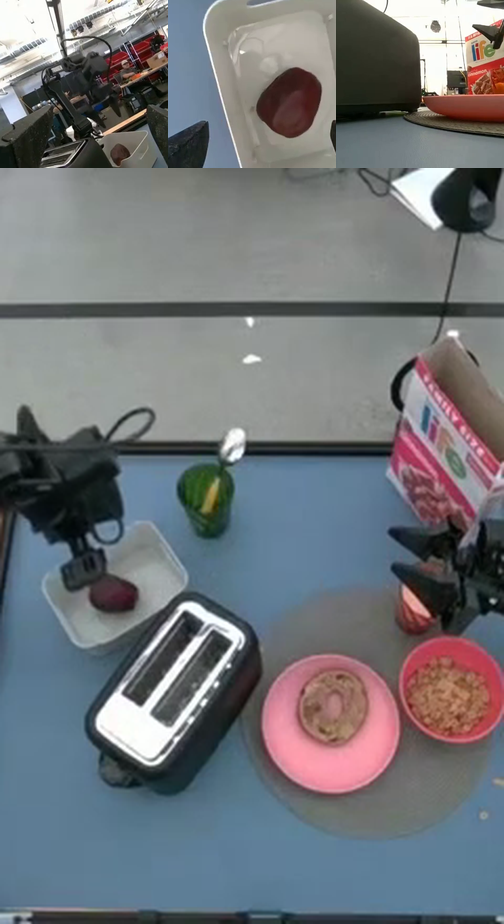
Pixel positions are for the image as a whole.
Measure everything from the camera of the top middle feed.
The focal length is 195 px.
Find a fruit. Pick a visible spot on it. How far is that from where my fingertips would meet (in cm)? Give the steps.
Where the fingertips would meet: at (275, 128), depth: about 11.0 cm
Fruit: at (290, 102), depth: about 19.2 cm
Forward = object depth - fingertip depth = 19.2 - 11.0 = 8.2 cm
Right of the fingertips: about 2.2 cm
Down from the fingertips: about -1.2 cm
Straight-line distance = sqrt(forward^2 + right^2 + down^2) = sqrt(8.2^2 + 2.2^2 + (-1.2)^2) = 8.6 cm
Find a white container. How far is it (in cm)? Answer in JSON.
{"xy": [221, 26], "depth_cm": 19.7}
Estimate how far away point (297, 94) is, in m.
0.189
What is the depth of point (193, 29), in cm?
23.3
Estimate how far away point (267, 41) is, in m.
0.237
